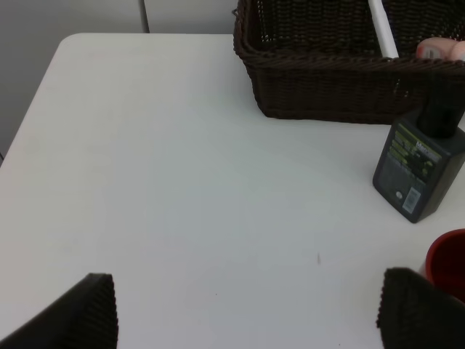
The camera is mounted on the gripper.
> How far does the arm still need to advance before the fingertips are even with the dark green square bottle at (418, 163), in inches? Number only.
10.8
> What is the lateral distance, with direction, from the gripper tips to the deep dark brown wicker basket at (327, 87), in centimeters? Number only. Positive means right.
+10.1
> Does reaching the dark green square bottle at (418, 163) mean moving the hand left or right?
right
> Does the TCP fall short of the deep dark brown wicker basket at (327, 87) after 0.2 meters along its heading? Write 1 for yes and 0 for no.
1
